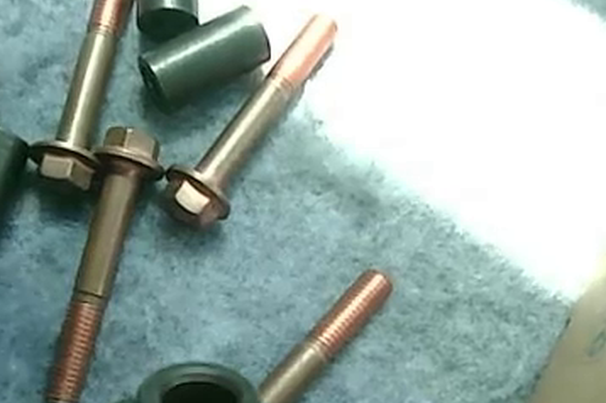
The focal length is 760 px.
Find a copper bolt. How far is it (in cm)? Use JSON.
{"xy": [127, 154], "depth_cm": 19.6}
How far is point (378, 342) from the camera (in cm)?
20.8
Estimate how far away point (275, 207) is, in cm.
21.3
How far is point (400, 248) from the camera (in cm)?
21.4
